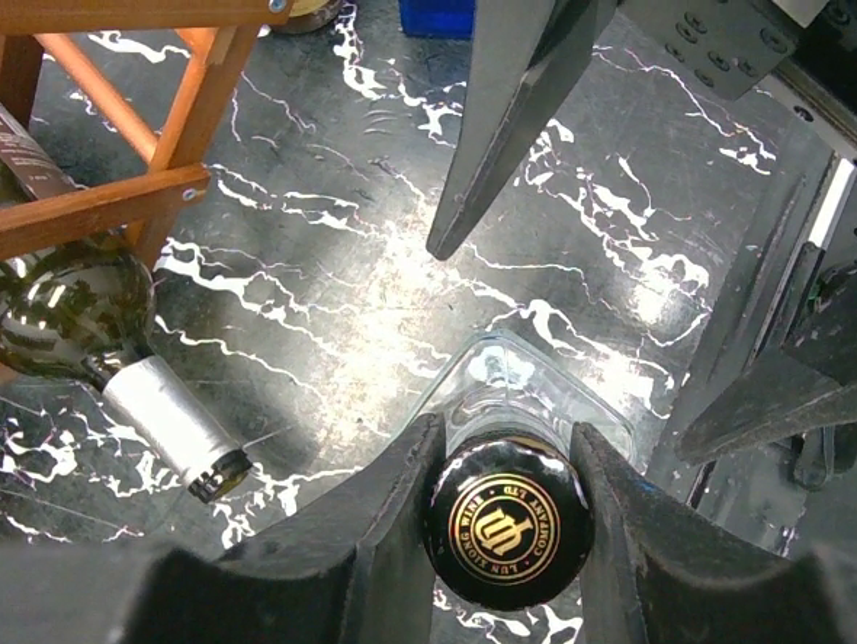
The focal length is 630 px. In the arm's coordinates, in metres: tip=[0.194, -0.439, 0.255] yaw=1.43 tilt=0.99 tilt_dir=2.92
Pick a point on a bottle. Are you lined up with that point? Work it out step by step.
Bottle: pixel (51, 308)
Where the gripper would land if lowered straight down: (507, 429)
Gap right in the image ≈ -0.185 m
Gap up in the image ≈ 0.051 m
Image right, in the arm's axes = (cos(yaw), sin(yaw)) = (cos(1.43), sin(1.43)) = (0.140, 0.990)
Image up, in the arm's axes = (-sin(yaw), cos(yaw)) = (-0.990, 0.140)
Move = gap right × image right + gap up × image up = -0.185 × (0.140, 0.990) + 0.051 × (-0.990, 0.140) = (-0.076, -0.176) m
Goal = tip + move = (0.194, -0.439) + (-0.076, -0.176) = (0.118, -0.615) m
Length of the move = √((-0.076)² + (-0.176)²) = 0.192 m
Lined up (within 0.02 m)? 0.192 ≥ 0.02, so no
